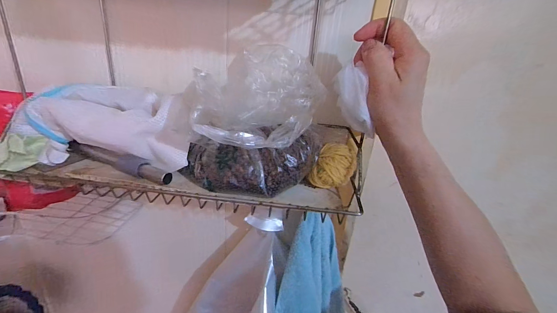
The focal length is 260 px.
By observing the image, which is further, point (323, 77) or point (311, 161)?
point (323, 77)

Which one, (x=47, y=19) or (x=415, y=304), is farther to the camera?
(x=415, y=304)

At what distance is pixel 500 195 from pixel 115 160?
0.617 m

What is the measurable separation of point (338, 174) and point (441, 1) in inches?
14.68

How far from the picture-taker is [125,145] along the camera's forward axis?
29.5cm

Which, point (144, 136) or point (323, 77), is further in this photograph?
point (323, 77)

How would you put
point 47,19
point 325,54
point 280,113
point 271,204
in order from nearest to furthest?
point 271,204, point 280,113, point 325,54, point 47,19

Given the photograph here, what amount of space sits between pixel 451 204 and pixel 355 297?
60.8cm

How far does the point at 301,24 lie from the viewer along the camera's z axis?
33.2 cm

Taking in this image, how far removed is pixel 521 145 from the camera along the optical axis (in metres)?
0.359

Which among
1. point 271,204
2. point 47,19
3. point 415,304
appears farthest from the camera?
point 415,304

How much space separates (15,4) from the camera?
357 millimetres

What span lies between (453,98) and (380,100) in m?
0.443

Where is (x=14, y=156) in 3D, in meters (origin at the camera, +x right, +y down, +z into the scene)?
(-0.307, 0.000, 0.297)

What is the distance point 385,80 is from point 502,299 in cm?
27.7

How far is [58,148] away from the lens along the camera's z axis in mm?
313

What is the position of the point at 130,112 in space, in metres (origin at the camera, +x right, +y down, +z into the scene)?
(-0.162, -0.048, 0.280)

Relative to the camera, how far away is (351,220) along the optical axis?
528 millimetres

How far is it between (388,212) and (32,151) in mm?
643

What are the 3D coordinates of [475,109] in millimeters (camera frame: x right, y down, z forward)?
(384, -92, 499)

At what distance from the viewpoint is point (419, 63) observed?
24.5 cm

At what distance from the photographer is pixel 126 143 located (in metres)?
0.294

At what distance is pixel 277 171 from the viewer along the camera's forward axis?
0.885 ft
